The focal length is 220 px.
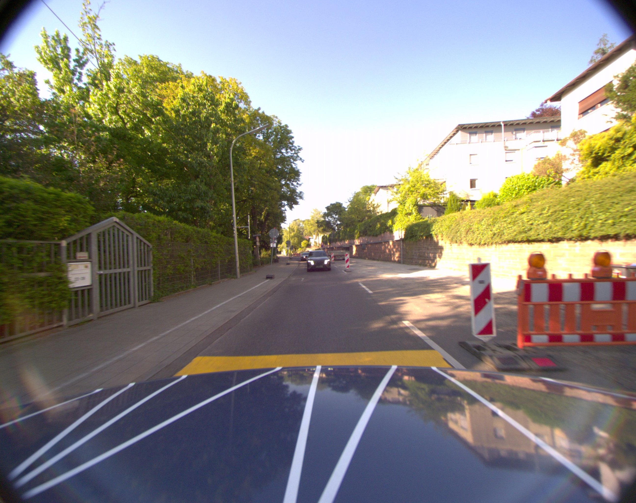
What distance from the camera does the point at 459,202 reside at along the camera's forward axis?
19.5 metres

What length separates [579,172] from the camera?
12.2 metres

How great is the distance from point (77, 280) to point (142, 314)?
169 cm

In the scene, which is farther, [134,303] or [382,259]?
[382,259]

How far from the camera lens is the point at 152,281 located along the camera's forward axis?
6.80 meters

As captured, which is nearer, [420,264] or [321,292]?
[321,292]

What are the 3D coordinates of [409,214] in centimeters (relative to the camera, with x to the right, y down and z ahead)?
(877, -378, 2160)

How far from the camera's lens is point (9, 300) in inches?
143

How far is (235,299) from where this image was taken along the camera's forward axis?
7.79 metres

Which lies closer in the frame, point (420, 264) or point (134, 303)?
point (134, 303)

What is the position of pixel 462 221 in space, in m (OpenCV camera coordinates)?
(8.37, -1.91, 13.04)

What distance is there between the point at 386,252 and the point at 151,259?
22.7m

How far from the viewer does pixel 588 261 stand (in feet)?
21.8

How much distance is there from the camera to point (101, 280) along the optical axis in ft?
17.1

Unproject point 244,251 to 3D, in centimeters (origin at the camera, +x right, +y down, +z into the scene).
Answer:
(-527, -18, 1570)

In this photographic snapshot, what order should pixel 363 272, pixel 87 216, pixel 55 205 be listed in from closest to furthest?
pixel 55 205 → pixel 87 216 → pixel 363 272

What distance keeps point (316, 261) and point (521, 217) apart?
11583mm

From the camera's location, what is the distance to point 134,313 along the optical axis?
603 centimetres

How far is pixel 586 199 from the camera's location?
667 cm

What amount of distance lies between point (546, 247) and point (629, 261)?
2181 millimetres

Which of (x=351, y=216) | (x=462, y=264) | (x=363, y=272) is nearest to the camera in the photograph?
(x=462, y=264)

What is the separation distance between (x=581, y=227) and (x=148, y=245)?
12665 millimetres

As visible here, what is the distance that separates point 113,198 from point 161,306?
4.27m
